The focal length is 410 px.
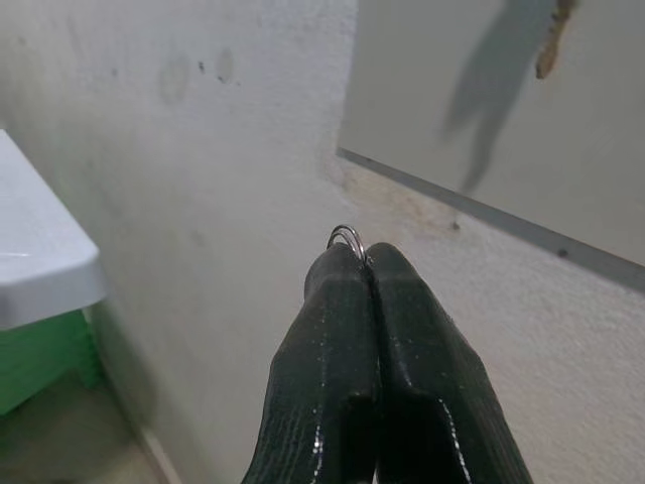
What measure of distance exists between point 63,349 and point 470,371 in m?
1.12

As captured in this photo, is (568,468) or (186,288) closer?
(568,468)

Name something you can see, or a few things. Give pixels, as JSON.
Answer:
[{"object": "thin key ring", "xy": [346, 237]}]

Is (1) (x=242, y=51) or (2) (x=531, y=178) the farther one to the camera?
(1) (x=242, y=51)

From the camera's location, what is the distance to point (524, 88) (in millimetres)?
174

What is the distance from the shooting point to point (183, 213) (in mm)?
484

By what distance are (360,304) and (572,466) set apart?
0.664 ft

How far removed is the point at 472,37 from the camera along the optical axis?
0.609 feet

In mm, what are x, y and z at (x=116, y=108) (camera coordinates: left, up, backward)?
(288, 182, -572)

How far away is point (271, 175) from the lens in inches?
13.15

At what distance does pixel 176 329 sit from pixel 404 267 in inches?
22.99

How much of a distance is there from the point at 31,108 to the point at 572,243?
1179 millimetres

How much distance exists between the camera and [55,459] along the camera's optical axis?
35.07 inches

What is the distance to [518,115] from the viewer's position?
0.586 feet

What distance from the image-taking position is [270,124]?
1.046 ft

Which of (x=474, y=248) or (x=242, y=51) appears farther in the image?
(x=242, y=51)

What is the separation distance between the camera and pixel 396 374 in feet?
0.20

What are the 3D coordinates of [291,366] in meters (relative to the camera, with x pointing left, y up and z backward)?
(0.005, -0.019, -0.062)
